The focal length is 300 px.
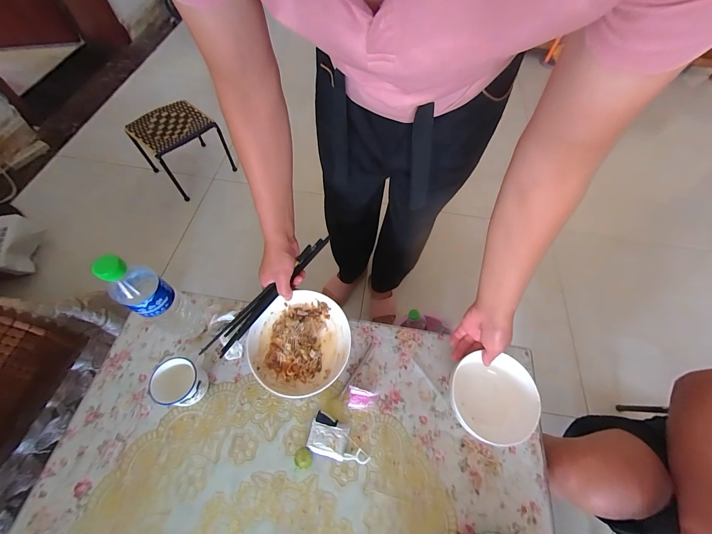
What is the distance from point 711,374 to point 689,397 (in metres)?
0.055

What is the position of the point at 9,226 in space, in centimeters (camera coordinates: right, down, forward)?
(-141.9, -16.5, 122.6)

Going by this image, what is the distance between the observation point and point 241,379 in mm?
551

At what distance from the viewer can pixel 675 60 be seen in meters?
0.197

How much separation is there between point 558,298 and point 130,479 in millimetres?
1458

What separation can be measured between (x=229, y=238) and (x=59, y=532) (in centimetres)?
107.9

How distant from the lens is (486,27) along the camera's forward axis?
0.212 metres

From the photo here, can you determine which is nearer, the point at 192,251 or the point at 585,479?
the point at 585,479

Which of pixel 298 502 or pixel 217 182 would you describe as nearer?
pixel 298 502

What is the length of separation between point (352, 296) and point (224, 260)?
0.601 meters

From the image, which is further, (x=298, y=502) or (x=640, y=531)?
(x=640, y=531)

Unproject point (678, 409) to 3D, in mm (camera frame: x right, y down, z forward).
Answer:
(546, 242, 507)

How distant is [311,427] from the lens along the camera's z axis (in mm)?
508

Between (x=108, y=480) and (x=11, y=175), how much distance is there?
1.945 metres

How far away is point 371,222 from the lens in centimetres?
98.0

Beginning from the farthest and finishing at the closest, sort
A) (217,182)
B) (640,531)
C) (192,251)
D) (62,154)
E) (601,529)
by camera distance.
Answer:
(62,154) → (217,182) → (192,251) → (601,529) → (640,531)

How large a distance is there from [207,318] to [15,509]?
2.439 ft

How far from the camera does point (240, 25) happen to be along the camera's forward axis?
29.2 cm

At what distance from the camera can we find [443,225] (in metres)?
1.036

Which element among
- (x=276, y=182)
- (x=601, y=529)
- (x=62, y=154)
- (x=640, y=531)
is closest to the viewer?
(x=276, y=182)

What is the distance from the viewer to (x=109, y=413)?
0.518m

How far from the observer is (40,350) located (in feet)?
2.362

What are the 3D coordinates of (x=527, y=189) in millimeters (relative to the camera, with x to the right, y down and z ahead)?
(199, -90, 348)
